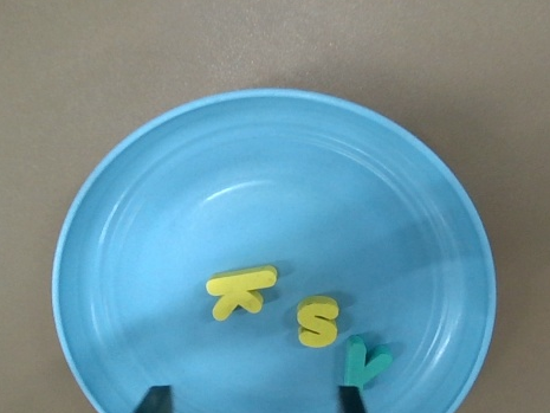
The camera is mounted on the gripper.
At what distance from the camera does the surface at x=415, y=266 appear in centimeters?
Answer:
about 21.4 cm
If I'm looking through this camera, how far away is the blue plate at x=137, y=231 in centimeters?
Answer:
about 21.2 cm
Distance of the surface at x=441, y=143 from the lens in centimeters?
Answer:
about 21.1 cm
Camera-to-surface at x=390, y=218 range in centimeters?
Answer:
about 20.9 cm
